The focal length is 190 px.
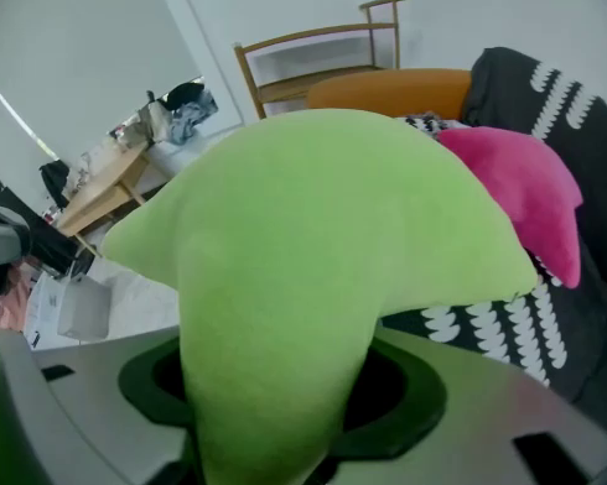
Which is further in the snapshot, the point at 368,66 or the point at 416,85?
the point at 368,66

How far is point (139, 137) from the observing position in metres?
0.845

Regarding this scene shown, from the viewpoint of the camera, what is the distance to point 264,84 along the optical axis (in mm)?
805

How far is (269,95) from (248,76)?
0.430 ft

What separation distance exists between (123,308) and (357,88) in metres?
1.486

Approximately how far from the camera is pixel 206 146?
3.417ft

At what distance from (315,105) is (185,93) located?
0.963m

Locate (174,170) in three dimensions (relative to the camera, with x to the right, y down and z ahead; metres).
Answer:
(-0.939, -0.525, 1.109)

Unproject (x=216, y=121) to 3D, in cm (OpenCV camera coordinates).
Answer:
(-52.0, -73.5, 92.4)

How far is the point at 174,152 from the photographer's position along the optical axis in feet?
3.293

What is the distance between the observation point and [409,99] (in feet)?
1.335

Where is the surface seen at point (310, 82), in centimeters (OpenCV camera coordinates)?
(5.0, -75.4, 70.8)

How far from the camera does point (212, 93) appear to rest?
2.565 feet

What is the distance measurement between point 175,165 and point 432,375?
5.007ft

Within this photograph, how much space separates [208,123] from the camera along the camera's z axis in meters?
0.917

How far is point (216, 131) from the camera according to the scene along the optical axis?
977 millimetres

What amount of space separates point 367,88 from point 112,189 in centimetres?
119.5

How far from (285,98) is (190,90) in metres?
0.683

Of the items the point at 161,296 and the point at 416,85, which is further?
the point at 161,296

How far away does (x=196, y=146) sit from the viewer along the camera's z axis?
1.018 m
